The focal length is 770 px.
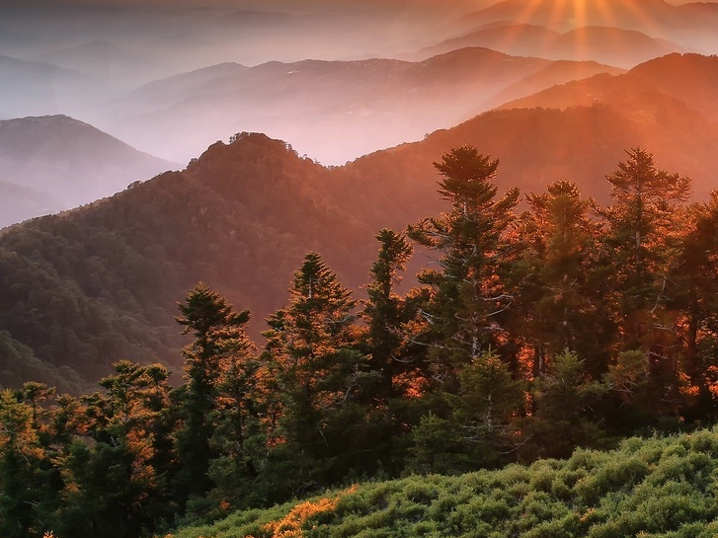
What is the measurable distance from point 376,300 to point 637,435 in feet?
47.1

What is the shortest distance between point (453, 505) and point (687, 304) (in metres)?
18.4

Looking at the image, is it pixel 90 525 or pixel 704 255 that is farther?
pixel 90 525

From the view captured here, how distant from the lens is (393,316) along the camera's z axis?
35.5 metres

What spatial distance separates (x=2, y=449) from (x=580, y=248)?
1204 inches

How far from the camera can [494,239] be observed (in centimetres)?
3257

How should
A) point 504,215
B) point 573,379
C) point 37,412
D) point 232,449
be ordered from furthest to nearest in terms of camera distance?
point 37,412
point 232,449
point 504,215
point 573,379

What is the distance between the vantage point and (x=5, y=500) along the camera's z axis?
43.4 meters

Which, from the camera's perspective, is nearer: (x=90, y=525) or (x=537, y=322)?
(x=537, y=322)

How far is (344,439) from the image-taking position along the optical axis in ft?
108

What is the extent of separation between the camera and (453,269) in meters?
32.8

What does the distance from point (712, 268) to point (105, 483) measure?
30.5 meters

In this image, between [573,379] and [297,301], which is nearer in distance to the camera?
[573,379]

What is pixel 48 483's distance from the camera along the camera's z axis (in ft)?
142

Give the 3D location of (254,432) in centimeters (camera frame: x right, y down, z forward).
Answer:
(-408, 738, 3791)

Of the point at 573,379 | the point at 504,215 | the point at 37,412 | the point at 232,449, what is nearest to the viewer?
the point at 573,379

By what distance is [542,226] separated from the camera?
36.9 m

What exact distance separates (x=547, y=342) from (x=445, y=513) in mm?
14349

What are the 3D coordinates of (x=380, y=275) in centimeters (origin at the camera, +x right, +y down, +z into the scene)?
(141, 27, 3511)

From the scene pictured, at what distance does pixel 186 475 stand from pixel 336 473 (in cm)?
1184

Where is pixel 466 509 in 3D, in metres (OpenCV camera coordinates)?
(2.75, 5.66, 18.44)

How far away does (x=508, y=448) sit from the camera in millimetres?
27187

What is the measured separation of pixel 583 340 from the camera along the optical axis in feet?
104
